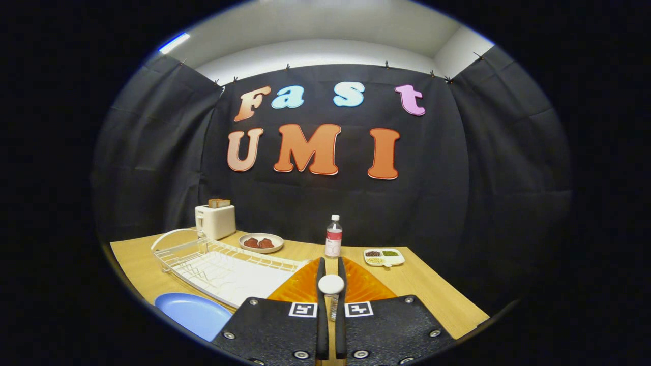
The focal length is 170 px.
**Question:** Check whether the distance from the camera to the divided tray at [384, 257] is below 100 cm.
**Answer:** yes

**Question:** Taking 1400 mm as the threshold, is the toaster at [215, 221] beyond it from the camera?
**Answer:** no

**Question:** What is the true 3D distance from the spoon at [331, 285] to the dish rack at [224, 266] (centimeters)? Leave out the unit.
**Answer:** 47.4

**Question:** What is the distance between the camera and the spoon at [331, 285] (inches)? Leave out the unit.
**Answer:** 3.5

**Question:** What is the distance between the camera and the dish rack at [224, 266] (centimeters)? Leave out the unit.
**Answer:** 37.5

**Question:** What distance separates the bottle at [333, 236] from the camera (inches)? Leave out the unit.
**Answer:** 22.2

